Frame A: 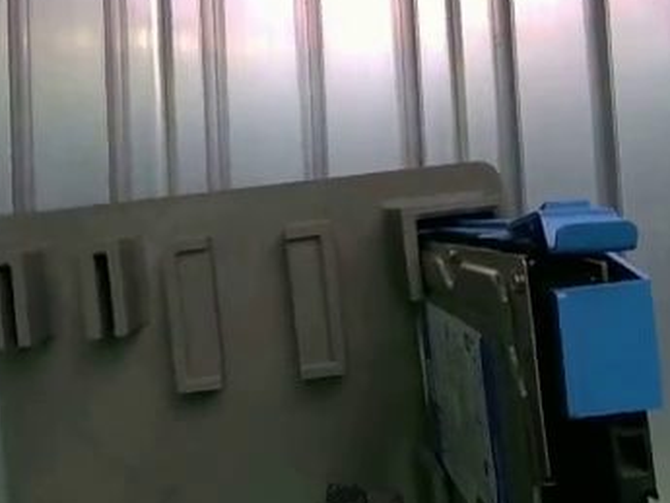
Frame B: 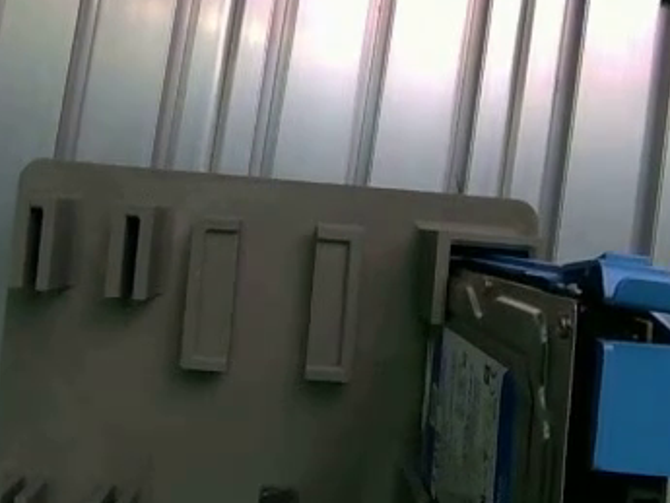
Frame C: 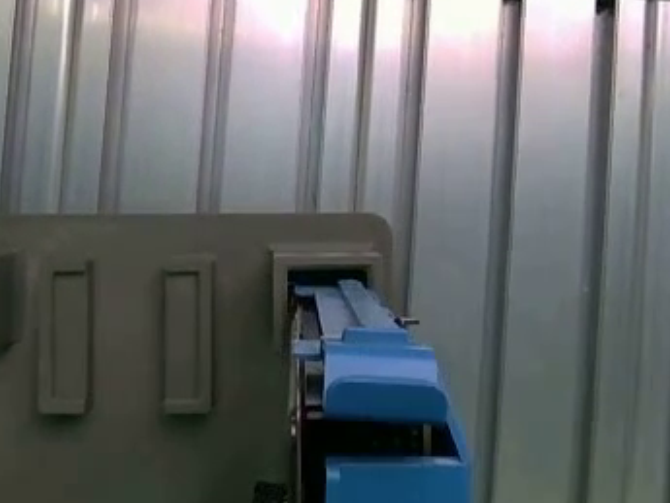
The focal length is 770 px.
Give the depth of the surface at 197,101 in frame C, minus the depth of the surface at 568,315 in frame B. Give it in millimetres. 137 millimetres.
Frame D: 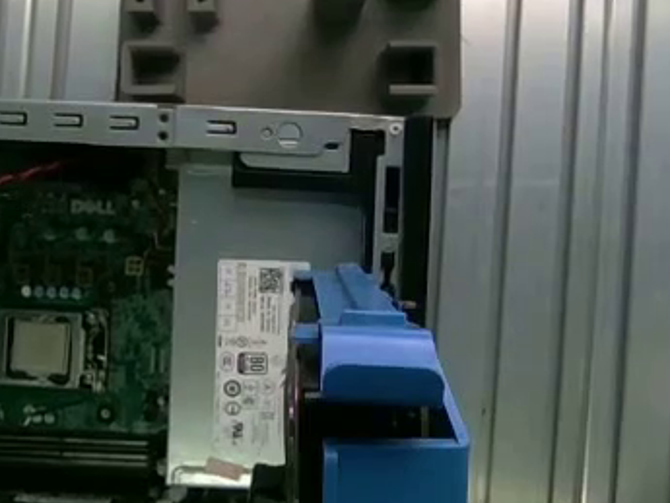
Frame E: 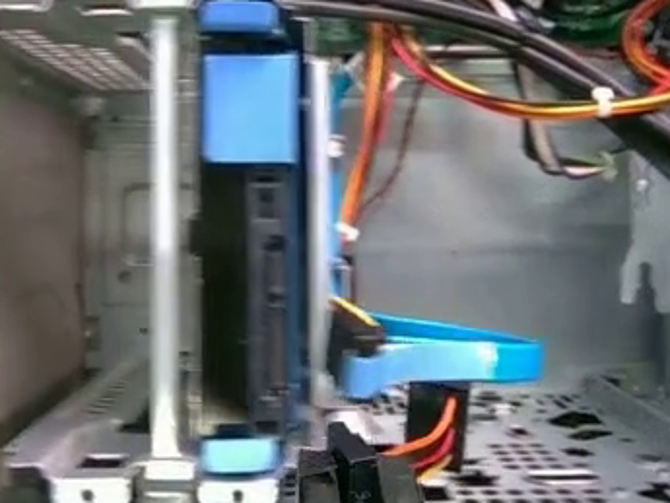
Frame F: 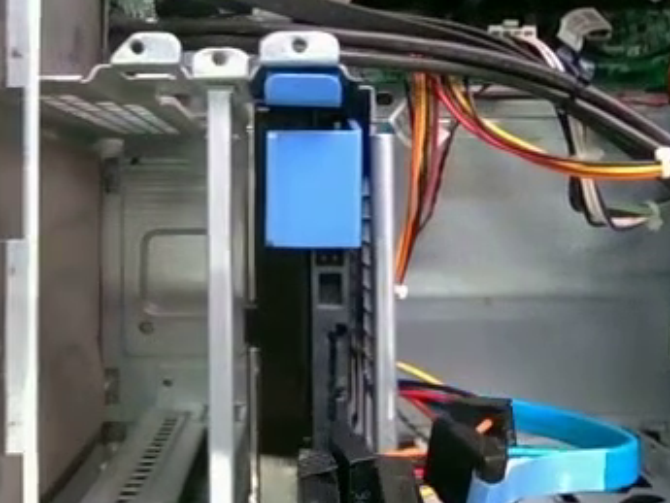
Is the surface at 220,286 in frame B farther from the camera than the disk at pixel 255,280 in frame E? Yes.
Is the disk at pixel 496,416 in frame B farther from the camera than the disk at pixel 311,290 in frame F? Yes.
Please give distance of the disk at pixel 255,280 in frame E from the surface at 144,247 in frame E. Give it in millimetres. 160 millimetres.
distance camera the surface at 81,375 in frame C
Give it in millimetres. 292 millimetres.
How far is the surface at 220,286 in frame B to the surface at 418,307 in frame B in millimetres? 78 millimetres.
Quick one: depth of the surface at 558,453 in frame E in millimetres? 259 millimetres.
